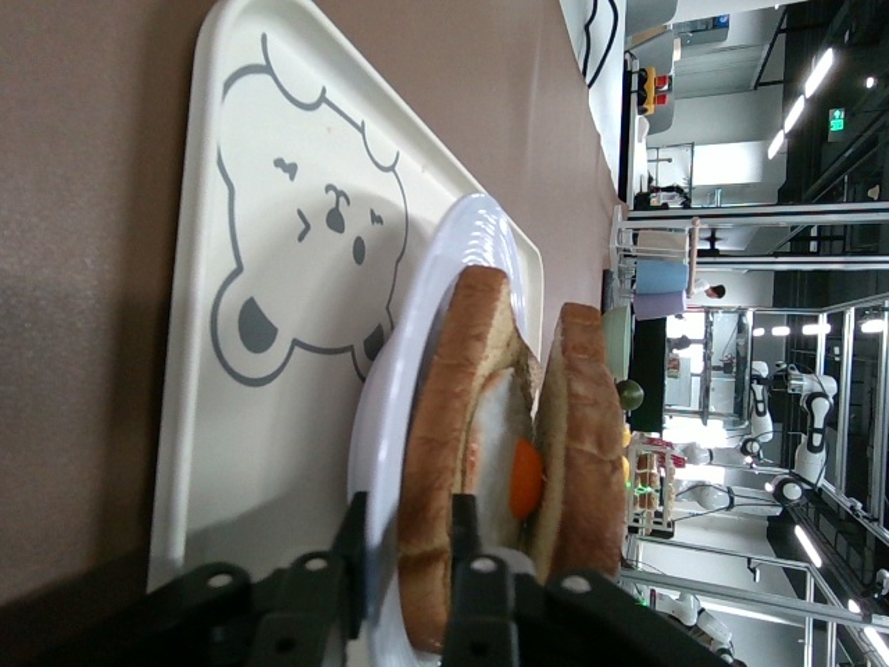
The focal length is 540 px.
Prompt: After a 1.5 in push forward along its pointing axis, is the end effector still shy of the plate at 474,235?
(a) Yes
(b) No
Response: a

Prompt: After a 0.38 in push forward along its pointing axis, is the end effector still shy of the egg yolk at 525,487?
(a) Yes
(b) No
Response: a

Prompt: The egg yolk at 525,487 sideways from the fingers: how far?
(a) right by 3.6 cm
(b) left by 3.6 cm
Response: a

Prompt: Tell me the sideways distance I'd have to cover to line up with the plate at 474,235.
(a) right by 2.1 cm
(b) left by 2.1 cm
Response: a

